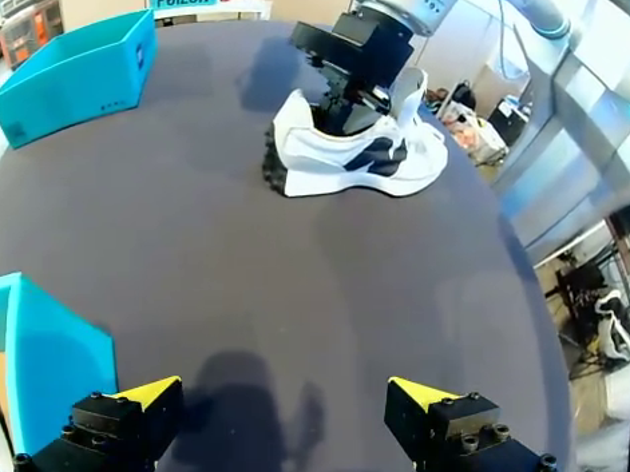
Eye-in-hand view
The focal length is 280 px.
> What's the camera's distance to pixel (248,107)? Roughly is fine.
Approximately 444mm.
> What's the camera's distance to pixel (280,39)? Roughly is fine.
Approximately 708mm.
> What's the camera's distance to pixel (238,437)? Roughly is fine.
Approximately 190mm.
